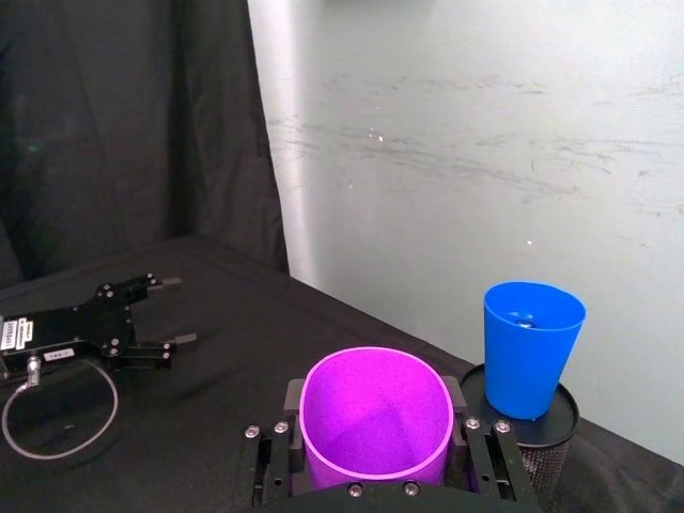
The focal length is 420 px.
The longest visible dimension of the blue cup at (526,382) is 9.4 cm.
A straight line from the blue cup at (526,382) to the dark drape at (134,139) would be 78.1 cm long.
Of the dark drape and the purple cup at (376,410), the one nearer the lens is the purple cup.
